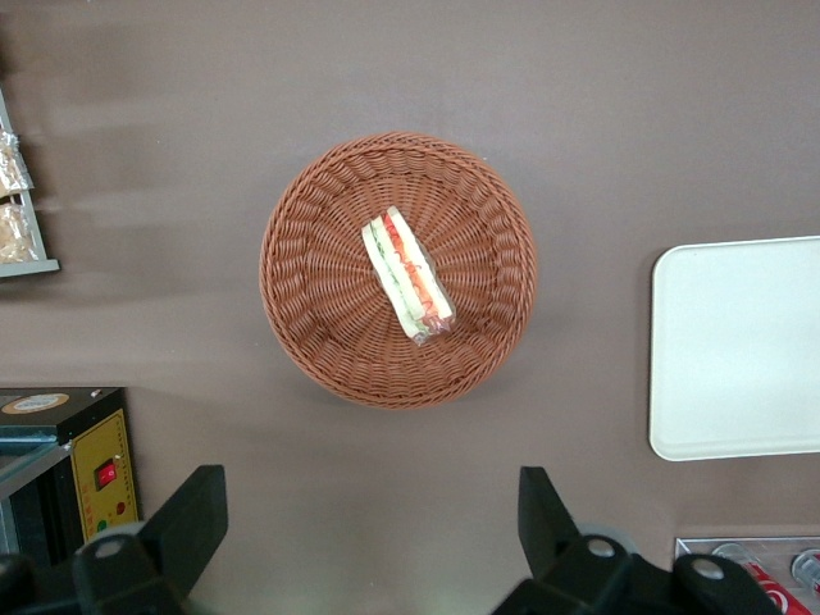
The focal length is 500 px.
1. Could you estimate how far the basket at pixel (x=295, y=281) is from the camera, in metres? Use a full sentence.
The z-distance from the camera to the basket at pixel (x=295, y=281) is 0.561 metres.
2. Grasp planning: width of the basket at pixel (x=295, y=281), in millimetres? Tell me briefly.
The basket at pixel (x=295, y=281) has a width of 290 millimetres.
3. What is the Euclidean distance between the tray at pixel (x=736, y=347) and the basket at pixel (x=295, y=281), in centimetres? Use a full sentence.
The direct distance between the tray at pixel (x=736, y=347) and the basket at pixel (x=295, y=281) works out to 52.5 centimetres.
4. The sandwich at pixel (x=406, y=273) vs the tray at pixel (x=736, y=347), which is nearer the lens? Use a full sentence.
Comparing how far the sandwich at pixel (x=406, y=273) and the tray at pixel (x=736, y=347) are from the camera, the nearer is the sandwich.
